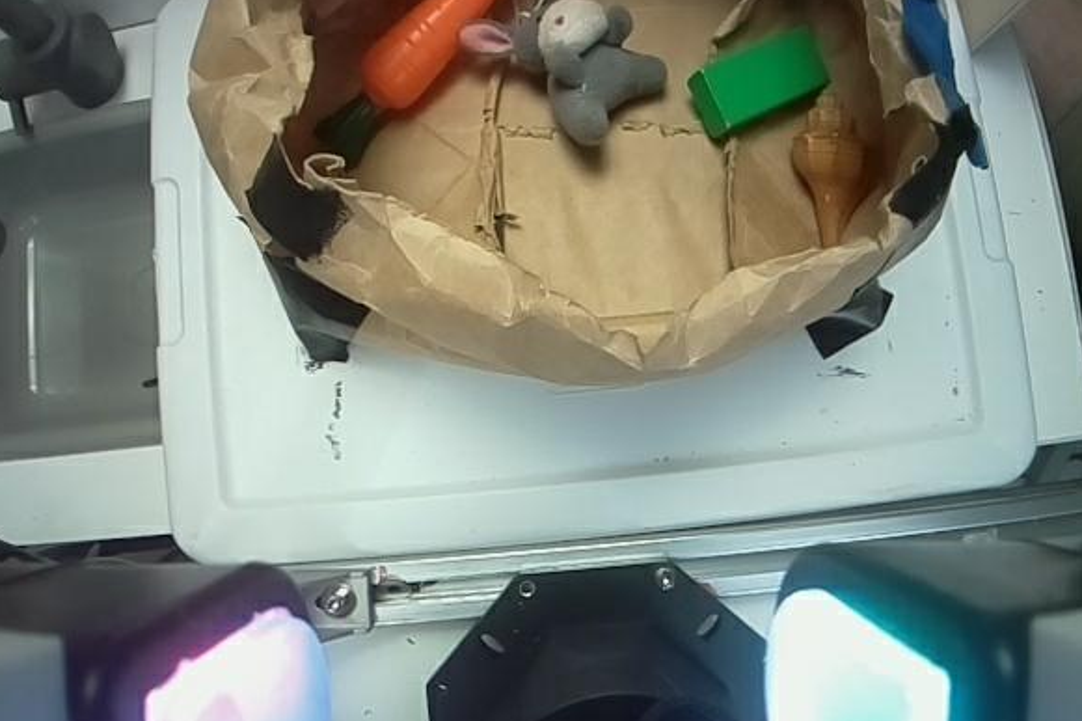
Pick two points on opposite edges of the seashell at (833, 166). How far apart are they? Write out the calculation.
Actual size ≈ 3.4 cm
Edge pixels: (801, 178), (877, 151)
Apparent size = √((877 - 801)² + (178 - 151)²) = 81 px
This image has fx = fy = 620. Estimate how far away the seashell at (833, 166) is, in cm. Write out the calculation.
Depth = focal length · actual size / apparent size = 620 · 3.4 / 81 = 26.0 cm
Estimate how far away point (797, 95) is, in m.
0.269
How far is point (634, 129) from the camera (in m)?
0.284
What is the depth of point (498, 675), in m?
0.227
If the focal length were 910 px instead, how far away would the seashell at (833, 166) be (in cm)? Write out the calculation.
Depth = focal length · actual size / apparent size = 910 · 3.4 / 81 = 38.2 cm
